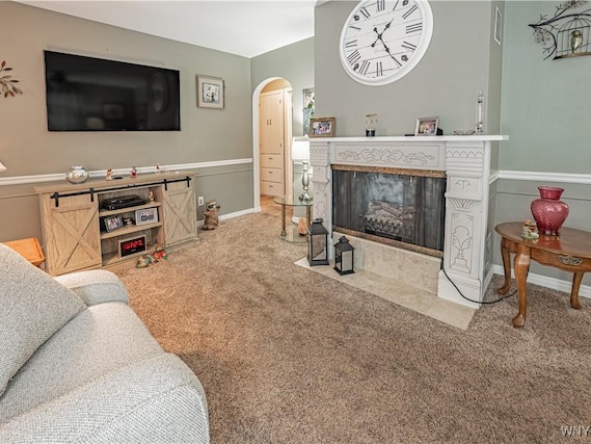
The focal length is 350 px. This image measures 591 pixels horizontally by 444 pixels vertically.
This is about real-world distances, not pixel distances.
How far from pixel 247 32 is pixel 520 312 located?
3.91 meters

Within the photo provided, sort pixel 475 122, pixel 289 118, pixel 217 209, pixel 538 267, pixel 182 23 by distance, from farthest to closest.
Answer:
pixel 289 118
pixel 217 209
pixel 182 23
pixel 538 267
pixel 475 122

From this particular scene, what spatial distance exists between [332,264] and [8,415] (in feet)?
8.81

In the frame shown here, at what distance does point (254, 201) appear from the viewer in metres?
5.70

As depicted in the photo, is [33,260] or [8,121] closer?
[33,260]

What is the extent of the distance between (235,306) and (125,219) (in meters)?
1.82

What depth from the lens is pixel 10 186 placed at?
321cm

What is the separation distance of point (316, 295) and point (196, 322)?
93 centimetres

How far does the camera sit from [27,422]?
756 millimetres

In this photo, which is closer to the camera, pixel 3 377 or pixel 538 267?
pixel 3 377

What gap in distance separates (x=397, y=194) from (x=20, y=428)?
2714 millimetres

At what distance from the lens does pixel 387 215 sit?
303 cm

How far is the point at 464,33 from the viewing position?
240 centimetres

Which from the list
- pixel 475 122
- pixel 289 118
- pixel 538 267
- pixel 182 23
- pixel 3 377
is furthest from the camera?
pixel 289 118

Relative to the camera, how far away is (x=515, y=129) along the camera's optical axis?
2.77 meters

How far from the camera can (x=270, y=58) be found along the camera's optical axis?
4.94 metres

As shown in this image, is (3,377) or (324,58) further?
(324,58)

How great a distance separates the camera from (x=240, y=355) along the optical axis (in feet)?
6.61

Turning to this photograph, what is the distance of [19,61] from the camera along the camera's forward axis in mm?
3148

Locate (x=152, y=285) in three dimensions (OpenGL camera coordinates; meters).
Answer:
(-1.23, -0.54, -2.99)

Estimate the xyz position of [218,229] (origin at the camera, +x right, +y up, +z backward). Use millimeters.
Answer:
(-1051, -100, -4767)

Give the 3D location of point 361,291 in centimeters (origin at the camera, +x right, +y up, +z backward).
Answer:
(54, -56, -283)

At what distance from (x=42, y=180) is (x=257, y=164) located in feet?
9.68
